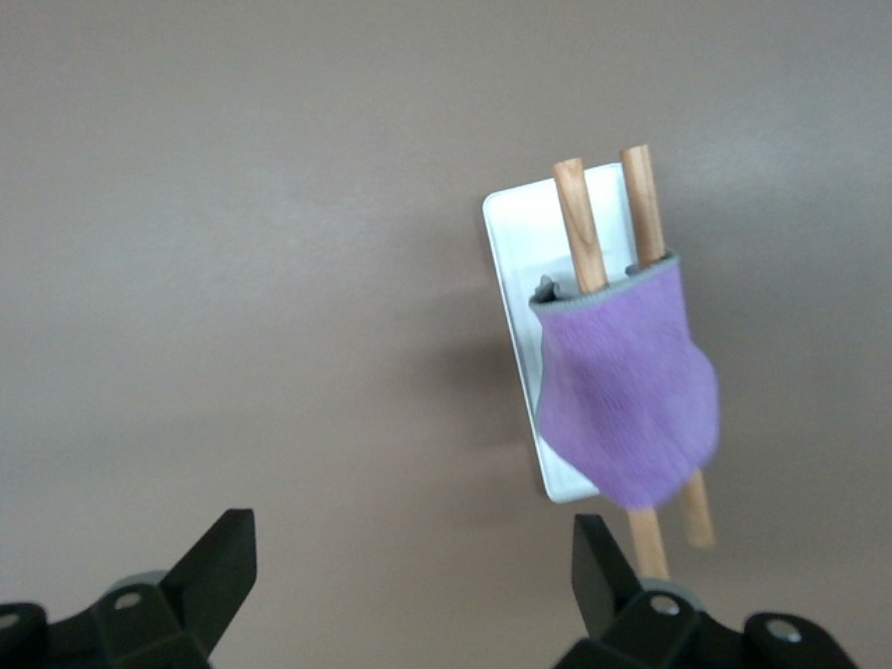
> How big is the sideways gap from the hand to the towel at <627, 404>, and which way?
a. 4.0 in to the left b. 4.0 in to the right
b.
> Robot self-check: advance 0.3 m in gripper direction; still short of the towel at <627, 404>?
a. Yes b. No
b.
